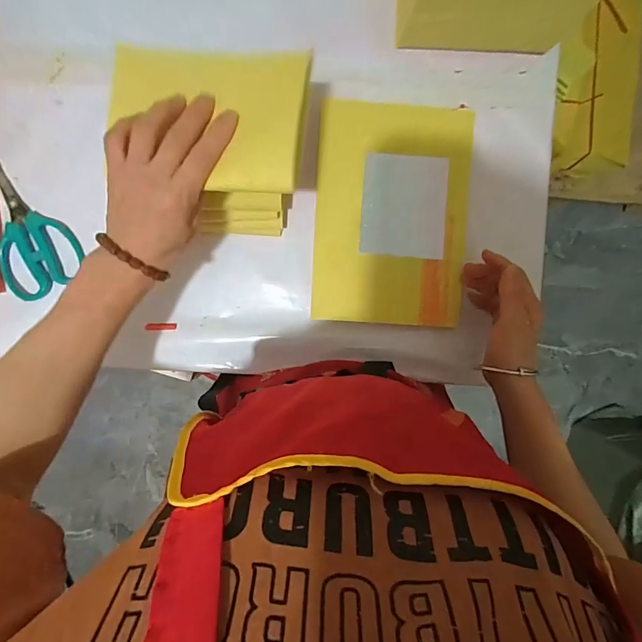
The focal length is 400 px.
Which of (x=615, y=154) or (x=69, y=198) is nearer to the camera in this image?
(x=69, y=198)

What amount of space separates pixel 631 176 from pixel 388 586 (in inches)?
60.13

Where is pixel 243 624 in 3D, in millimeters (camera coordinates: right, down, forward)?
(-28, 108, 143)

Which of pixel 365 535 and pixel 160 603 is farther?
pixel 365 535

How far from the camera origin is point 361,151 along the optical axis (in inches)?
16.04

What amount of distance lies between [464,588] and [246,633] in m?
0.084

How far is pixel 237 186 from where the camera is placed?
354 millimetres

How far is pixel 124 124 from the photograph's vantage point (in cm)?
29.5

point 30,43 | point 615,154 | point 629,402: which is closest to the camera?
point 30,43

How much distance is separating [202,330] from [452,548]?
33.6 cm

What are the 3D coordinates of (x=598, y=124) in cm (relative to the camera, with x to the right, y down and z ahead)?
(74.8, -52.8, 108.0)

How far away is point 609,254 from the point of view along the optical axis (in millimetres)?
1341

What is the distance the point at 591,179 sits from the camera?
1.236 m

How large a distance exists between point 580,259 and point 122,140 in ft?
4.863

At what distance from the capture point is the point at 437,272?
0.424 m

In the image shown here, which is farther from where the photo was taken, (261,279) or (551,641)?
(261,279)

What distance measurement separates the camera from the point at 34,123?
1.404 ft

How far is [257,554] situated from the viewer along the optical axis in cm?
16.2

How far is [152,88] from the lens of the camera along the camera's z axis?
0.313m

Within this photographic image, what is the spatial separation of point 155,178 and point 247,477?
227mm

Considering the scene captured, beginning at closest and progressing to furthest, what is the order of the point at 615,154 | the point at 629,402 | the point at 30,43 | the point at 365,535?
the point at 365,535
the point at 30,43
the point at 615,154
the point at 629,402

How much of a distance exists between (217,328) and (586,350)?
1.366 metres

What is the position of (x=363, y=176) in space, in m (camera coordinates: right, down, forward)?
(0.044, -0.149, 0.413)
